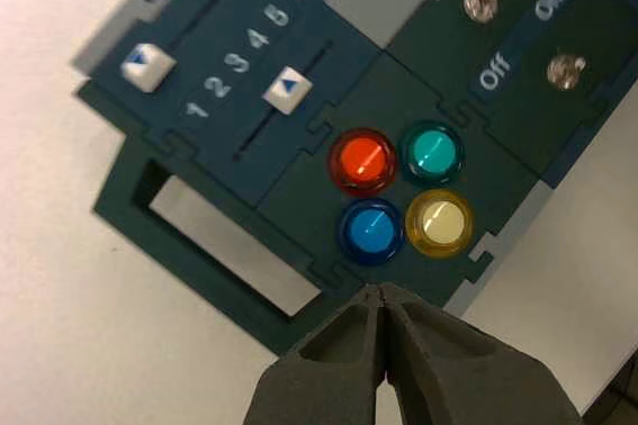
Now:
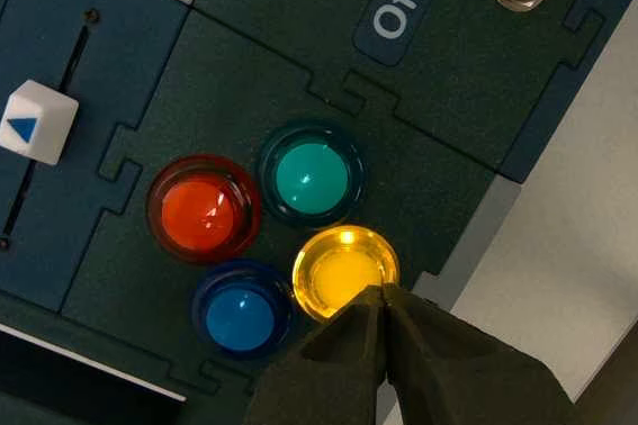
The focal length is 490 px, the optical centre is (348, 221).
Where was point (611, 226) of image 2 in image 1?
[606, 280]
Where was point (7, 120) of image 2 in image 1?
[281, 79]
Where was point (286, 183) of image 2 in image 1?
[418, 152]
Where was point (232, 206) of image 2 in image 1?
[382, 160]
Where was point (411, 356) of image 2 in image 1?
on the gripper
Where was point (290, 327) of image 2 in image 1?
[398, 247]
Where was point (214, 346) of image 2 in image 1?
[347, 250]
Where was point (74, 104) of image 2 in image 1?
[310, 84]
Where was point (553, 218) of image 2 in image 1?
[563, 265]
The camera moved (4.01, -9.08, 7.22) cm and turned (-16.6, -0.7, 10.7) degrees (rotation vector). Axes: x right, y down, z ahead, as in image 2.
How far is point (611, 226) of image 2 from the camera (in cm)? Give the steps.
Same point in image 1: (606, 280)
Lens distortion: small
With the camera's turn undone = (606, 280) rotated by (16.6, 0.7, -10.7) degrees = (613, 86)
Disparity in y = 86 - 226 = -140 px
Pixels from centre = 86 - 221 = -135 px
Depth = (focal length × move down - pixels from centre × move ahead) / disparity = (490 × (-9.08) - (-135) × 7.22) / (-140) = (-4449.2 - (-974.7)) / (-140) = -3474.5 / (-140) = 24.8 cm
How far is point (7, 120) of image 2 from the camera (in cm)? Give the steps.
Same point in image 1: (281, 79)
Lens distortion: small
With the camera's turn undone = (281, 79) rotated by (16.6, 0.7, -10.7) degrees = (235, -75)
Disparity in x = 235 - 7 = 228 px
Pixels from centre = 235 - 348 = -113 px
Depth = (focal length × move right - pixels from centre × move ahead) / disparity = (490 × 4.01 - (-113) × 7.22) / 228 = (1964.9 - (-815.86)) / 228 = 2780.76 / 228 = 12.2 cm
